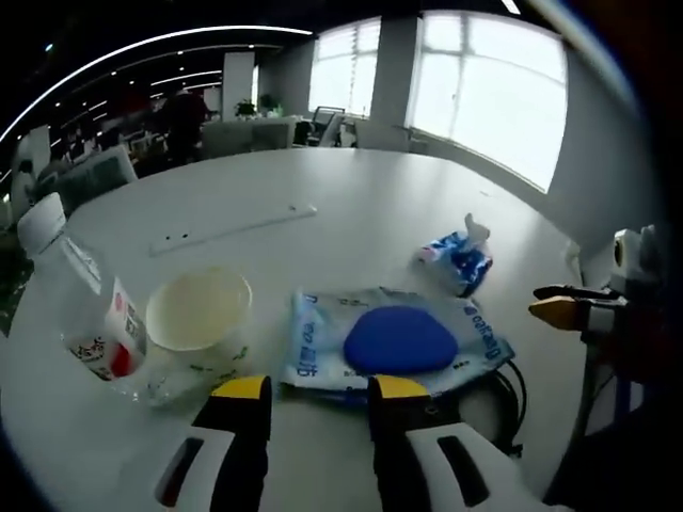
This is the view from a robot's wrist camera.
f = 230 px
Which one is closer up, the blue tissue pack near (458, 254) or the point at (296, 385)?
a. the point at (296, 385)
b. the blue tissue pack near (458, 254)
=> a
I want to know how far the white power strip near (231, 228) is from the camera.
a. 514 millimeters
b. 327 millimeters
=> b
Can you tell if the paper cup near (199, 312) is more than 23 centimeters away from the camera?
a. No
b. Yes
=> a
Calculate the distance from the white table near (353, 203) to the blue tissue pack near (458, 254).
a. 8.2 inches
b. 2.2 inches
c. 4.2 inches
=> a
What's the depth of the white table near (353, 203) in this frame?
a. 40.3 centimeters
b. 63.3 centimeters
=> a
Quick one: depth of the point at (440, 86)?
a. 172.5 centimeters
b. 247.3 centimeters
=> a
